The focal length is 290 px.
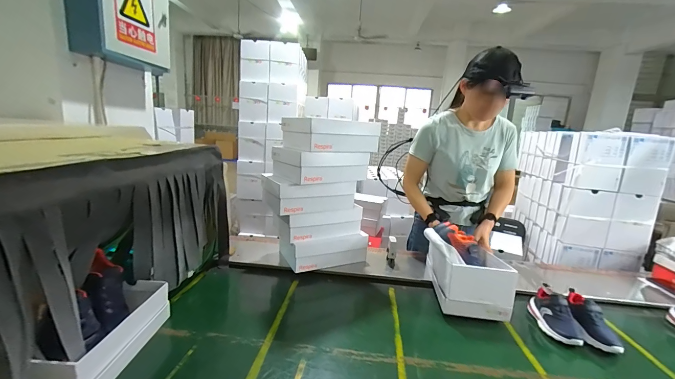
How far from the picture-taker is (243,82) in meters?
2.449

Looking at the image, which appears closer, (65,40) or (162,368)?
(162,368)

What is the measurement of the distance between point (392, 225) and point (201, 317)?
1.648 metres

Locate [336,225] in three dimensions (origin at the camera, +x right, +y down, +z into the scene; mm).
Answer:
(-5, 142, 1153)

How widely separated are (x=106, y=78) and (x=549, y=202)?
2502 millimetres

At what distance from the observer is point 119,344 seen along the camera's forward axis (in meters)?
0.642

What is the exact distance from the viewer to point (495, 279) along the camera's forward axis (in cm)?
89.7

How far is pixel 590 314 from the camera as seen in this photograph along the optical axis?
893 mm

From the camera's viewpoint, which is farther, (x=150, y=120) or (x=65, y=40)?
(x=150, y=120)

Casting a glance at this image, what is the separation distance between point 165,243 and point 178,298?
0.823 feet

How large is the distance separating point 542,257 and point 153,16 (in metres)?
2.654

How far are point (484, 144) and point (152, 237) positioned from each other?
1.231 meters

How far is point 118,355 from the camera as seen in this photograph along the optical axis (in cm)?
63.8

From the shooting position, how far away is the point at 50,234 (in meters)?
0.538

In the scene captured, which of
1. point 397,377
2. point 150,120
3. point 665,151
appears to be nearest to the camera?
point 397,377

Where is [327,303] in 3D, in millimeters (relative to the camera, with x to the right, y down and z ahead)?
(-42, 458, 1179)

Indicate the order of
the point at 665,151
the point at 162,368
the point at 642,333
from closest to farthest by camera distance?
1. the point at 162,368
2. the point at 642,333
3. the point at 665,151

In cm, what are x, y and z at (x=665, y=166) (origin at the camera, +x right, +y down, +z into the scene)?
(147.7, -10.5, 132.2)

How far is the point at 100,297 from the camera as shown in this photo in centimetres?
69.8

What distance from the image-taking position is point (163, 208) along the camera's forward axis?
82.6 centimetres

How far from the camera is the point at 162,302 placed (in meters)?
0.798

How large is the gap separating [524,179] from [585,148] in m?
0.668

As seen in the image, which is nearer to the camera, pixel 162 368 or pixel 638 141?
pixel 162 368
